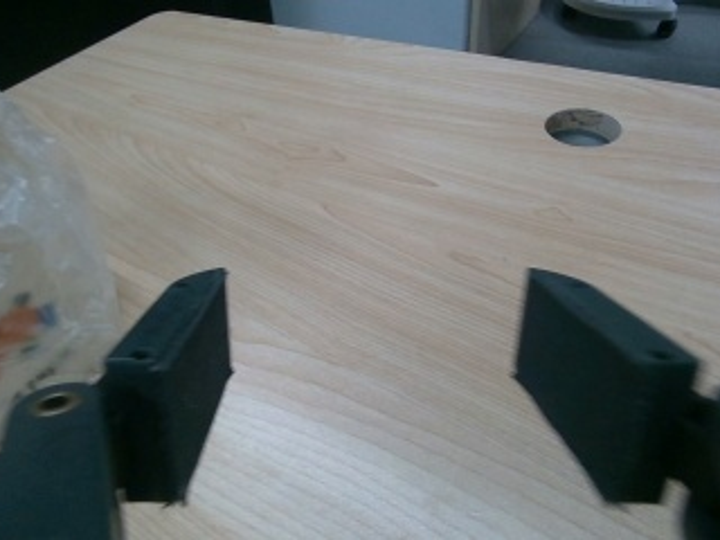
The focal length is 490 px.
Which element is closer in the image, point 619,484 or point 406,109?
point 619,484

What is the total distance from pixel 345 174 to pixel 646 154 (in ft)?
0.634

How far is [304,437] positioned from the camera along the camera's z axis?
0.701 ft

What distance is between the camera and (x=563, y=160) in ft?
1.062

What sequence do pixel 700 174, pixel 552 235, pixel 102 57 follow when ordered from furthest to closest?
pixel 102 57 > pixel 700 174 > pixel 552 235

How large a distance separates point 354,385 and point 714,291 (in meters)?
0.180

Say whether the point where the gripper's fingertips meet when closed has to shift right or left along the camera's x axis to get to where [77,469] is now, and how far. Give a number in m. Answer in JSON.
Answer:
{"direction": "left", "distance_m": 0.033}

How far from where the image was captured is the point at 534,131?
0.349 metres

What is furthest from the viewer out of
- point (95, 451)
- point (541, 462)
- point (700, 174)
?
point (700, 174)

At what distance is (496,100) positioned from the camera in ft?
1.259

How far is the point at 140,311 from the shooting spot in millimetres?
272

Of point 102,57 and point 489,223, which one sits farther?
point 102,57

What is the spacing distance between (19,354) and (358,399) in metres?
0.149

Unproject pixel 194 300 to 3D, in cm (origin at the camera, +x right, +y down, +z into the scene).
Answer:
(-2.9, 0.5, 8.5)

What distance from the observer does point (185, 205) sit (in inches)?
13.12

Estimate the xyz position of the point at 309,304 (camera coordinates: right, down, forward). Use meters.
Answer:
(-0.027, 0.019, 0.264)

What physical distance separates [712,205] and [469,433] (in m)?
0.199

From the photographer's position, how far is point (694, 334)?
23.0 cm

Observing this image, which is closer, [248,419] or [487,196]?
[248,419]

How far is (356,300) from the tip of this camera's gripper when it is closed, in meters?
0.150

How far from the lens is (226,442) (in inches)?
8.47

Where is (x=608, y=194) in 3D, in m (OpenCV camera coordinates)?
(0.147, -0.045, 0.298)

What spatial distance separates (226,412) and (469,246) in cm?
15.8

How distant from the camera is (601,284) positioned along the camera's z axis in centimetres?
25.4

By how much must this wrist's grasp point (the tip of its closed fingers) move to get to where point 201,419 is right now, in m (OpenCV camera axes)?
(-0.028, 0.018, -0.034)

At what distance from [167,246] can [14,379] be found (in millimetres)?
124

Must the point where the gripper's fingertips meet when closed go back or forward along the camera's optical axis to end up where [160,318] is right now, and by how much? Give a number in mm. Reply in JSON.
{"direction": "back", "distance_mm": 34}
